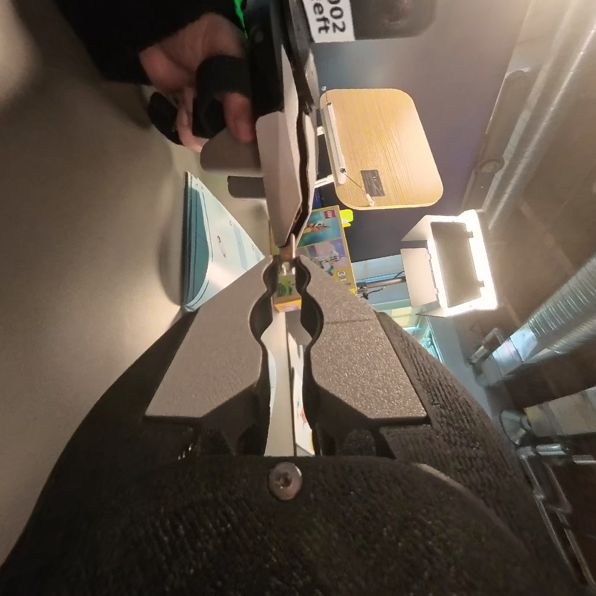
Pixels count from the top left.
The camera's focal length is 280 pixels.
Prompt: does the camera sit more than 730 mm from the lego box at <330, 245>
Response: no

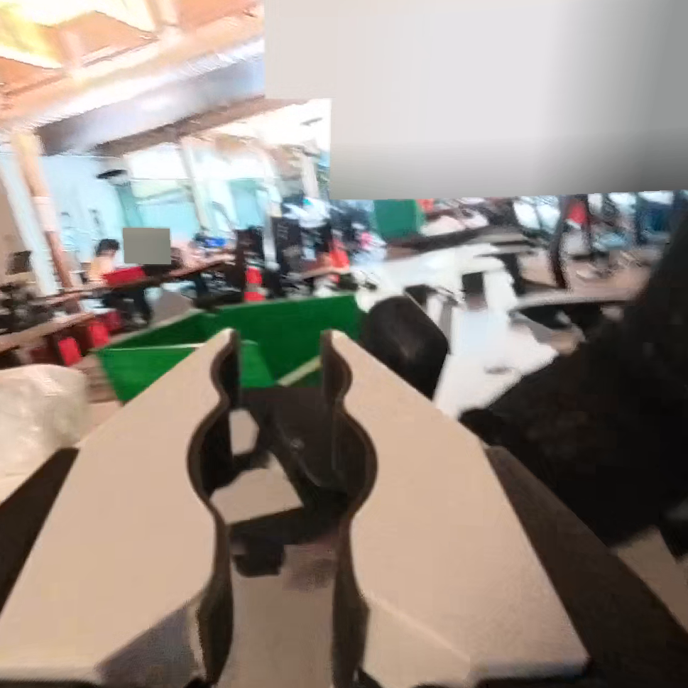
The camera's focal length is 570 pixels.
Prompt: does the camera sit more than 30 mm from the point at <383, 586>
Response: yes

